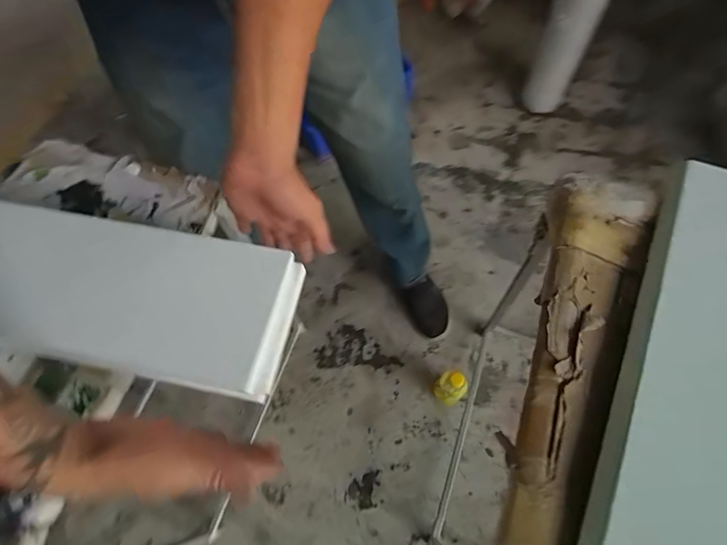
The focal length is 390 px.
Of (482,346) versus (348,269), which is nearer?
(482,346)

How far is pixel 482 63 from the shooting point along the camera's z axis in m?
1.44

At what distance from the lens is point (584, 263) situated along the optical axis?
43.5 centimetres

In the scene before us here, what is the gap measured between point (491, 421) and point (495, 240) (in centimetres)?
50.7

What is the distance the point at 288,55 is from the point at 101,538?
3.416 ft

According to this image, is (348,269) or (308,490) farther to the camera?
(348,269)

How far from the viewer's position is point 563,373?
38.4 cm

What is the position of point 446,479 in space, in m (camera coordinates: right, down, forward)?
(0.179, 0.450, 0.843)

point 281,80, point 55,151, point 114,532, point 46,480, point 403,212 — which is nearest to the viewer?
point 46,480

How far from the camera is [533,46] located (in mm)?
1282

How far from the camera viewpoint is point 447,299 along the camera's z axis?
105.7 centimetres

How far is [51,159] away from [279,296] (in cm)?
43.0

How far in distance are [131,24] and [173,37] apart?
0.04 meters

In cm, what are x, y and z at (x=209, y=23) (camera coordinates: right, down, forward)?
(-17.8, -28.7, 44.9)

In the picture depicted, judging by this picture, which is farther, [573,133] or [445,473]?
[573,133]

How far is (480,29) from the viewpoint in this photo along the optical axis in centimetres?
141.5

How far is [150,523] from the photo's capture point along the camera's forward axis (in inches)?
35.81

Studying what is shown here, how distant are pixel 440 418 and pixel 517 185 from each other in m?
0.73

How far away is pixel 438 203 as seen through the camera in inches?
47.51

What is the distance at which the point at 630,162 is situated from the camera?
1.18 meters

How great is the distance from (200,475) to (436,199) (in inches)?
41.51

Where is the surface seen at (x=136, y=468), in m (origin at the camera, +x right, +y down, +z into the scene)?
(-0.159, 0.138, 0.273)

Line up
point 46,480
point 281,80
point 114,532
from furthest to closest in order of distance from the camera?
point 114,532 > point 281,80 > point 46,480
